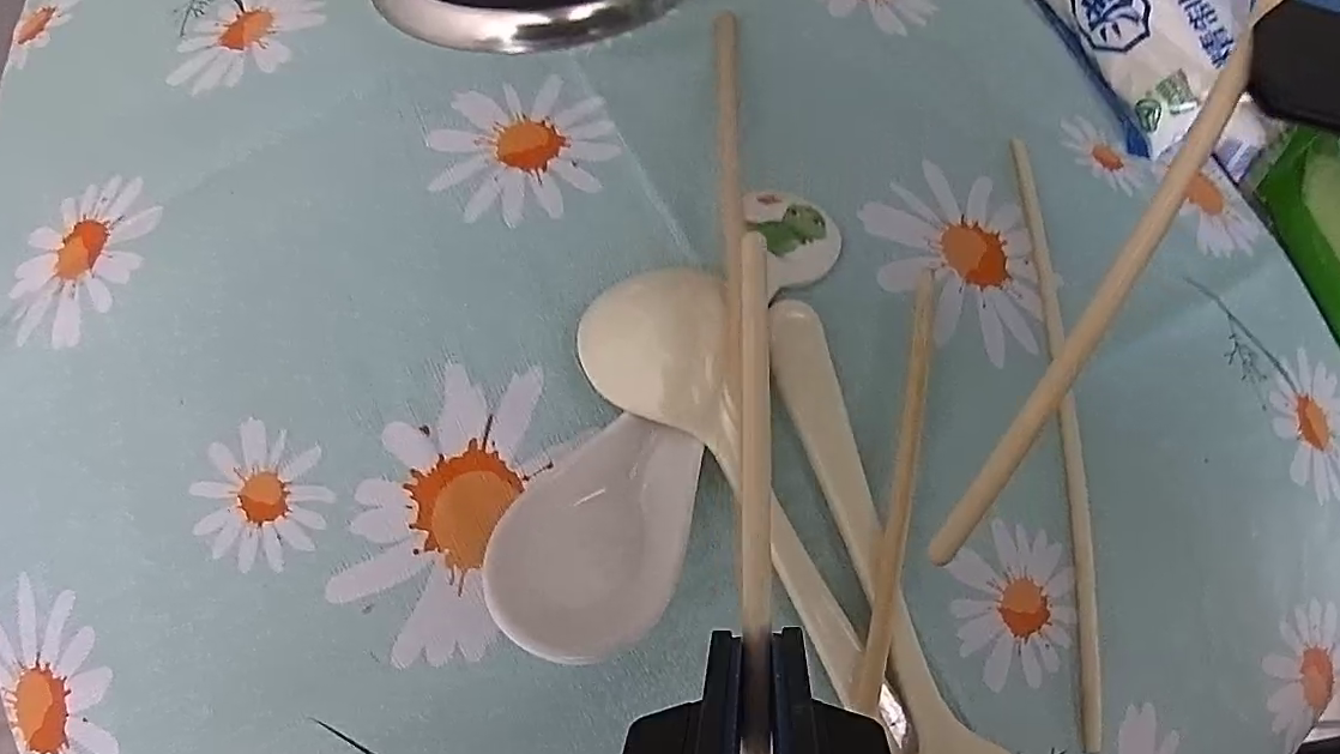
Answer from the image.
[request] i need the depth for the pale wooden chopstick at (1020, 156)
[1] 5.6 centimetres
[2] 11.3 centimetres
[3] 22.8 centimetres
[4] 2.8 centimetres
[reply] 3
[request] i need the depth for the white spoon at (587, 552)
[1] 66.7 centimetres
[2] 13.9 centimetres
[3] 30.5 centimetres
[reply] 2
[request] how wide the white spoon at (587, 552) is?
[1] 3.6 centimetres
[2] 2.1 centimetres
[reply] 1
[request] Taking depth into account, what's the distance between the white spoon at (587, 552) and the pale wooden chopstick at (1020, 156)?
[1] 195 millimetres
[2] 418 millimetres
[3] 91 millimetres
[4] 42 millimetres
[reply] 1
